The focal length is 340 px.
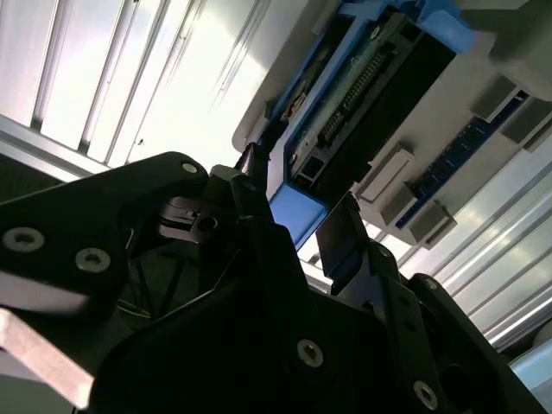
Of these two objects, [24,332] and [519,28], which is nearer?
[24,332]

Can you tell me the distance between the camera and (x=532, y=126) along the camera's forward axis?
251 millimetres

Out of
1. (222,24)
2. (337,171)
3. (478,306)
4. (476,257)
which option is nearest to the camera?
(337,171)

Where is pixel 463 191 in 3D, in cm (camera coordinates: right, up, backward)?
(16.7, 1.4, -30.3)

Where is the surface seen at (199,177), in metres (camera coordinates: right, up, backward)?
(-0.024, 0.009, -0.106)

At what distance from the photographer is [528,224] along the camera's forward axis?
329 millimetres

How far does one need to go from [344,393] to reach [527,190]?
32.9cm

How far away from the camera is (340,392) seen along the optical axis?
0.068 metres

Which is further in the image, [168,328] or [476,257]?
[476,257]

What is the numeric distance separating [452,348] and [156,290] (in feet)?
4.611

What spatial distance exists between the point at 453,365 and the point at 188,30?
254 millimetres

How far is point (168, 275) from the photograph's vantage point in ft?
4.515

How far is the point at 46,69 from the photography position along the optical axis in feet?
0.851

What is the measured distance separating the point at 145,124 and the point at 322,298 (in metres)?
0.245

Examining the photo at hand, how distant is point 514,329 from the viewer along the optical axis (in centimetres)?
40.6

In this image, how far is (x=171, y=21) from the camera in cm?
24.2

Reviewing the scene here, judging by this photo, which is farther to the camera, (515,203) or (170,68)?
(515,203)

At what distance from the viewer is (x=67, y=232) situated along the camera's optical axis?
68 mm

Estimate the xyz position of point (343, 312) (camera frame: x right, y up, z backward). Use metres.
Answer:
(0.018, -0.027, -0.089)

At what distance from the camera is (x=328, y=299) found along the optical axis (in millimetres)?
91

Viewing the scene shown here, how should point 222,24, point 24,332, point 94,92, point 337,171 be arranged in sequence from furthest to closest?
point 94,92 > point 222,24 > point 337,171 > point 24,332

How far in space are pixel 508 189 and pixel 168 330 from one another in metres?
0.340
